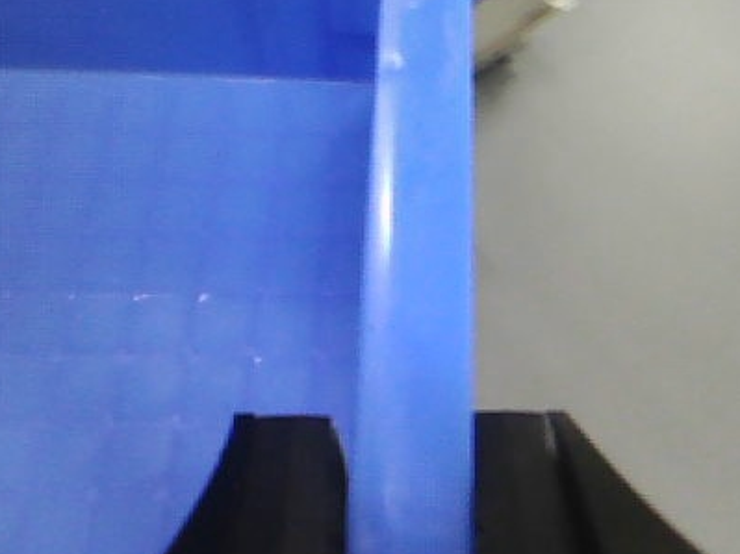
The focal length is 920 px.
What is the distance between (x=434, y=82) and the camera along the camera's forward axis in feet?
0.41

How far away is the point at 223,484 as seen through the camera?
0.10 metres

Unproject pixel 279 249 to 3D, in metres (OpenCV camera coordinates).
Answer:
(-0.031, -0.010, 0.317)

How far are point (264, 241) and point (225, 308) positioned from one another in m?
0.03

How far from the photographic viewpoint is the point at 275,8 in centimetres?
31.3

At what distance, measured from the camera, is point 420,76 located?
125mm

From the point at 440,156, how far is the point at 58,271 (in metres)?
0.21

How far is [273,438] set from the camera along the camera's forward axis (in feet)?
0.36

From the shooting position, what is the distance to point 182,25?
31.5 centimetres

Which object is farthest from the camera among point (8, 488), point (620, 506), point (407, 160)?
point (8, 488)

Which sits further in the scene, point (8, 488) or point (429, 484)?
point (8, 488)

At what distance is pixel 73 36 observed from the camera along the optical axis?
12.71 inches

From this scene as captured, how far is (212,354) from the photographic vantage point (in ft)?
0.95

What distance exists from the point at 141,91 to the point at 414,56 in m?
0.23

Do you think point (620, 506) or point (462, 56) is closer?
point (620, 506)

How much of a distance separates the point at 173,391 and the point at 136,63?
0.13 m

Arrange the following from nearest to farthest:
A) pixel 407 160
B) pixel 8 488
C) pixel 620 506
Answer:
pixel 620 506 → pixel 407 160 → pixel 8 488

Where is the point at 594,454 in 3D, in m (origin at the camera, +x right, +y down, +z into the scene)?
(0.026, 0.020, 0.105)

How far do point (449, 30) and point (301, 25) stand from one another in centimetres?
20.6

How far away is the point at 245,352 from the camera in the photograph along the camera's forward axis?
291 mm

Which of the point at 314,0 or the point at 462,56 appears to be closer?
the point at 462,56

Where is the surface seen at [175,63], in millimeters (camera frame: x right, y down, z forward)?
(-72, -79, 338)
